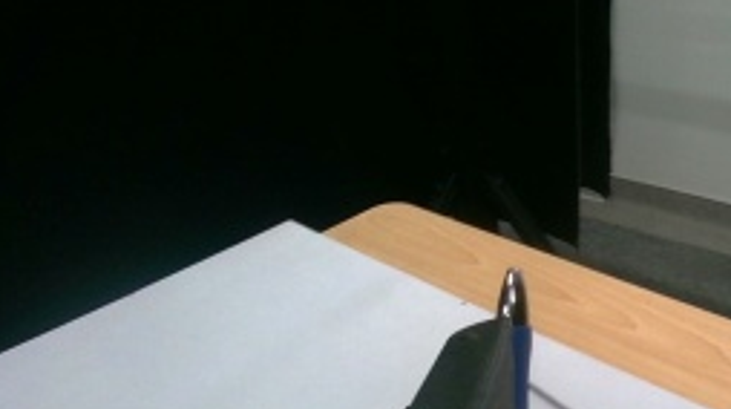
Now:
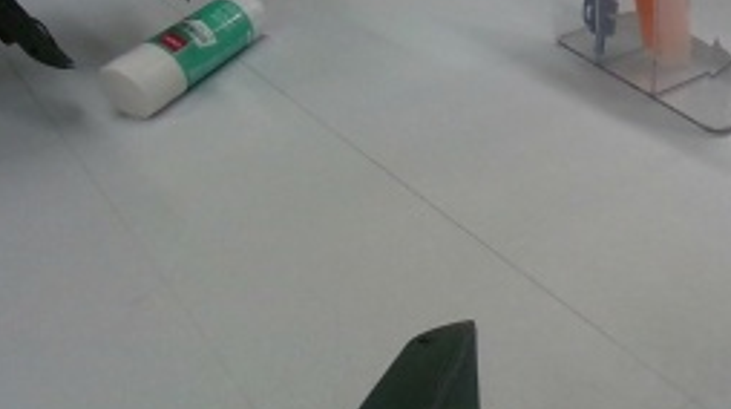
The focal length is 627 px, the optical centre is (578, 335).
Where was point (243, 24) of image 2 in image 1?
out of view
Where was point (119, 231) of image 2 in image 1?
out of view
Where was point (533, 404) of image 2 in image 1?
out of view
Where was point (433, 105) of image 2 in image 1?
out of view
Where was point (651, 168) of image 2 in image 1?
out of view
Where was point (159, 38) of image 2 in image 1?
out of view
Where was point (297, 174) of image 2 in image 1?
out of view
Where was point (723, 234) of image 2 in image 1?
out of view
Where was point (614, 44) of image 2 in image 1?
out of view
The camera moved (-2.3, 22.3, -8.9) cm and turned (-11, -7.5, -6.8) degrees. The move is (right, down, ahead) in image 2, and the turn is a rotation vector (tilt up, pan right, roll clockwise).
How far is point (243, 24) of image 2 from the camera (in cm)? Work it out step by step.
Same point in image 1: out of view, so can't triangulate
Estimated depth: about 33.2 cm
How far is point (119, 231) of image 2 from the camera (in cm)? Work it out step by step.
Same point in image 1: out of view, so can't triangulate
Estimated depth: about 24.2 cm
